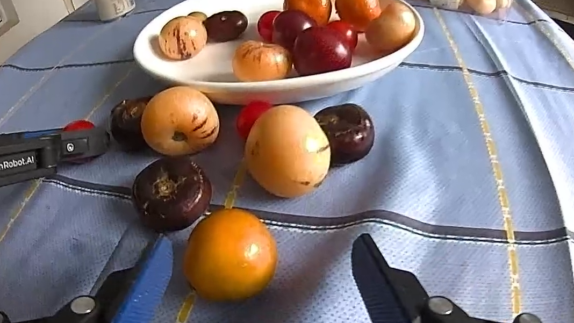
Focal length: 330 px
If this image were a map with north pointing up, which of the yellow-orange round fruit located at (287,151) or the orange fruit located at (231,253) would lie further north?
the yellow-orange round fruit
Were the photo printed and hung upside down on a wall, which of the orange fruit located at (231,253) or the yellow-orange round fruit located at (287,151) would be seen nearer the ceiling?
the orange fruit
